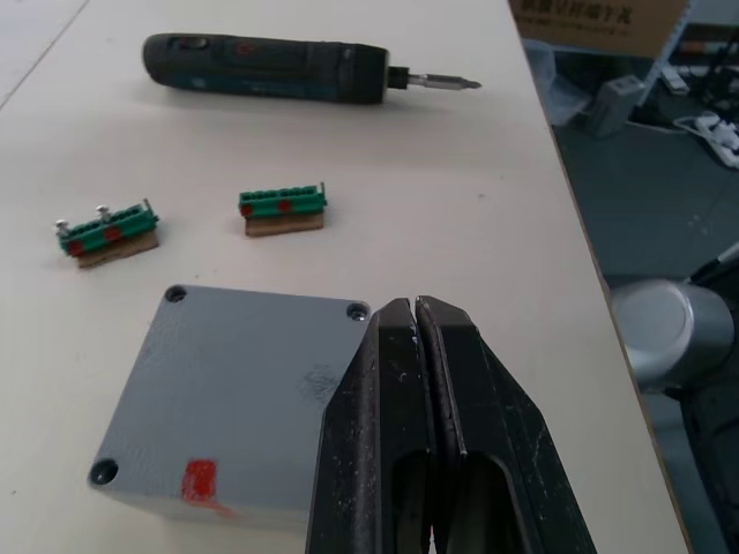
1. How far away does the grey lid at [248, 387] sit from the point where this was shot? In metres, please.
Roughly 0.148 meters.
2. Of the two, the surface at [240, 349] and the surface at [211, 479], which is closest to the camera?
The surface at [211, 479].
3. Does the surface at [666, 478] or the surface at [135, 394] sit farther from the camera?
The surface at [666, 478].
4. Which is more close to camera, the surface at [573, 334] or the surface at [502, 399]?
The surface at [502, 399].
